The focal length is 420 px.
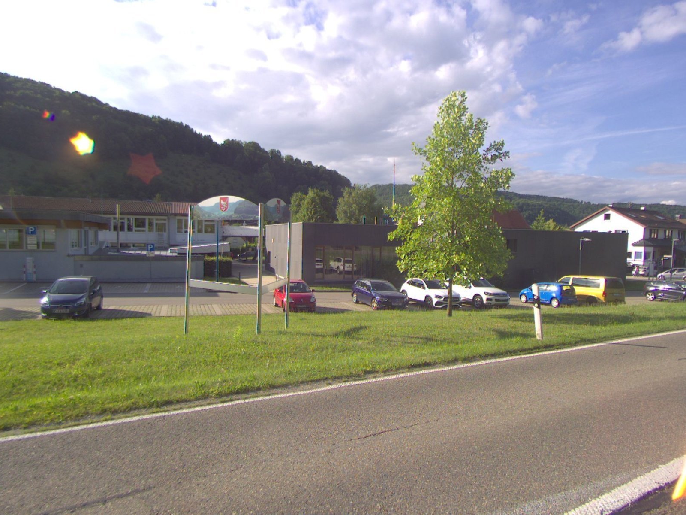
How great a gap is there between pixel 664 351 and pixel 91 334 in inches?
494

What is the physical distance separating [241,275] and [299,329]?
3039 centimetres

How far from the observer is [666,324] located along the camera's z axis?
10829 millimetres

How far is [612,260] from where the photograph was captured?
1853 inches

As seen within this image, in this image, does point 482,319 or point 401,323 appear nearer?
point 401,323

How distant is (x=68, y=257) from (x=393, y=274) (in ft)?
81.3

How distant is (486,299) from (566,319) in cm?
1142

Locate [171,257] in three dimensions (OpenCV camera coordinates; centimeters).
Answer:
(-1387, 3, 3339)

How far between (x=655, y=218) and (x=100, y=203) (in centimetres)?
8206

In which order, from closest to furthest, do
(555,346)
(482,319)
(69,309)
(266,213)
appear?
(555,346) < (266,213) < (482,319) < (69,309)

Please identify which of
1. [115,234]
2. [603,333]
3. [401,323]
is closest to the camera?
[603,333]

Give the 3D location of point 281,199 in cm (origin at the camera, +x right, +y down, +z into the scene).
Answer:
(-176, -158, 1191)

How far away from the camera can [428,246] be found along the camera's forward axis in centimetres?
1566

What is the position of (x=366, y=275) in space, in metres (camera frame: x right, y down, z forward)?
(2.00, 1.47, 36.30)

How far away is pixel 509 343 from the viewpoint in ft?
24.9

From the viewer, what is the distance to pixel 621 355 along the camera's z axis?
717 centimetres

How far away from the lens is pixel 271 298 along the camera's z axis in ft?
78.8

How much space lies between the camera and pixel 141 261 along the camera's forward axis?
32.3 metres

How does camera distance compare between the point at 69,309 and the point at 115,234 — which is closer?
the point at 69,309

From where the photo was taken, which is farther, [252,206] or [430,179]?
[430,179]

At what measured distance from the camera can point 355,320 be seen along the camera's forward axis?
42.4ft

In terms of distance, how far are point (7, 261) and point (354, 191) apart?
2260 inches

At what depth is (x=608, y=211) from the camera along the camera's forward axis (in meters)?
70.0
